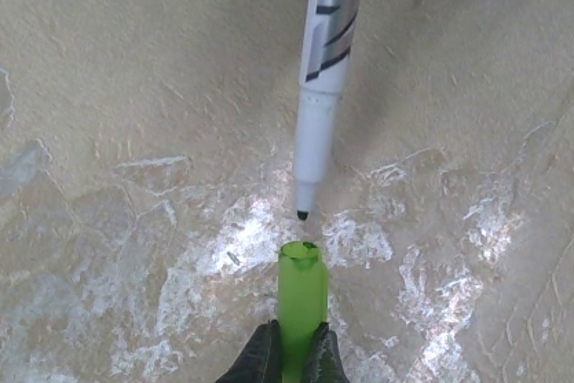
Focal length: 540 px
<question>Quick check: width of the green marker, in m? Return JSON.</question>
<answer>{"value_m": 0.013}</answer>
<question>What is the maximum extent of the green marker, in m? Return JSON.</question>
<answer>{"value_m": 0.034}</answer>
